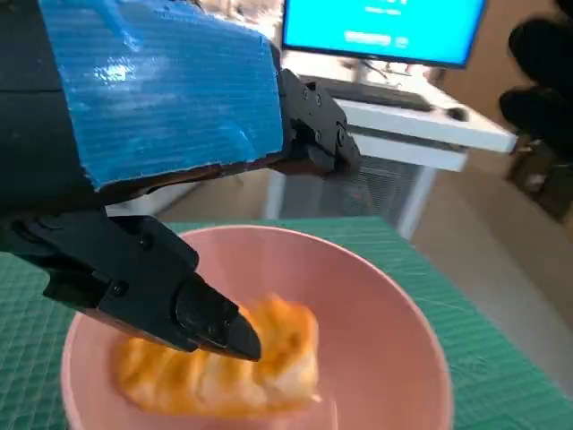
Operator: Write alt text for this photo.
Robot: A black robotic gripper with blue tape reaches over a golden-brown piece of food in a round dish.
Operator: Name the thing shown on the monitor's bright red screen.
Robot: The screen is blue, not red.
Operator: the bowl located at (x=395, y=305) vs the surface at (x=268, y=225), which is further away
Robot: The surface at (x=268, y=225).
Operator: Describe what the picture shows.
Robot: A black gripper with blue tape on it hovers over a pink bowl holding a golden-brown bread-like item on a green surface, with a white desk, a keyboard and a lit monitor in the background.
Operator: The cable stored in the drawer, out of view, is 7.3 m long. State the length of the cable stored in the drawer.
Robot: The cable in the drawer is 7.3 m long.
